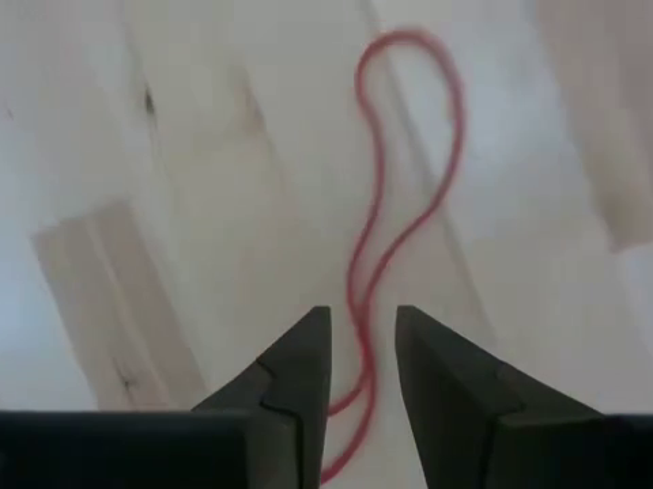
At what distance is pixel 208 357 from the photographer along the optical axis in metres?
0.149

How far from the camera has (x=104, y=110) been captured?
146mm

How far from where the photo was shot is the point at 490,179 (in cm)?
13.8

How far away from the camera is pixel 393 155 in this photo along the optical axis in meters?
0.140

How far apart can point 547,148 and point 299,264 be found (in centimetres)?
8.5

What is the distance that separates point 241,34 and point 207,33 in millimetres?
11

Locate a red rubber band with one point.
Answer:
[392, 204]

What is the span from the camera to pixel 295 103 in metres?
0.141

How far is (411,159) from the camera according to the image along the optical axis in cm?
14.0

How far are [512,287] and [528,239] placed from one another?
0.62 inches

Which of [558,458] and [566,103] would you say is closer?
[558,458]

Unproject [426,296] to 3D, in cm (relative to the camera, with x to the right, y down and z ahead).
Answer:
(3.2, 1.7, 14.2)

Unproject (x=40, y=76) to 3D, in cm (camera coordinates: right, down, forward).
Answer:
(-9.5, -5.6, 14.7)

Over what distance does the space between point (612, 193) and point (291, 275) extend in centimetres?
10.3

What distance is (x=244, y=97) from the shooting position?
0.142m

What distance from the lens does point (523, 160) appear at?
13.7 cm
